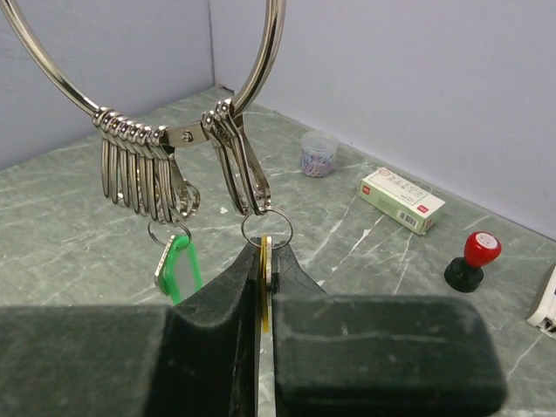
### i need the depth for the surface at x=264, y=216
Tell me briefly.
The range from the camera to the surface at x=264, y=216 is 0.497 m.

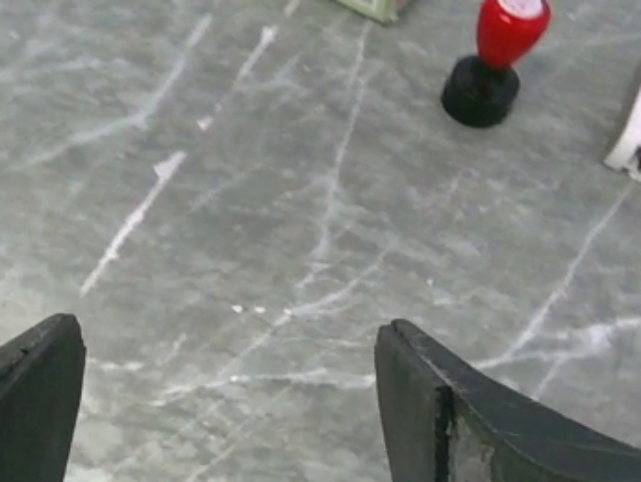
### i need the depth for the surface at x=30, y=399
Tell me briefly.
The range from the camera to the surface at x=30, y=399 is 0.098 m.

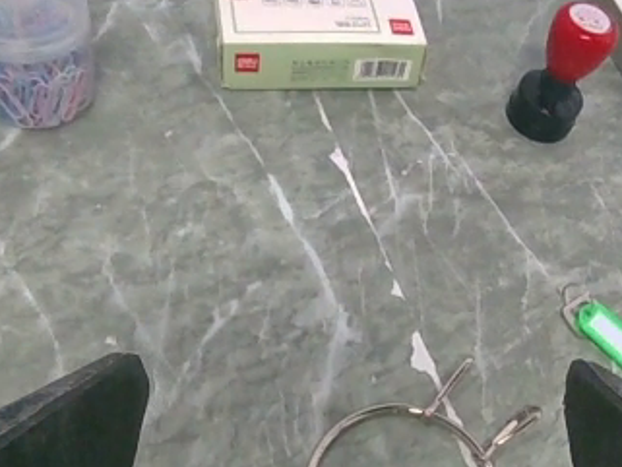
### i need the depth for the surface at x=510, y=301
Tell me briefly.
The range from the camera to the surface at x=510, y=301 is 0.371 m.

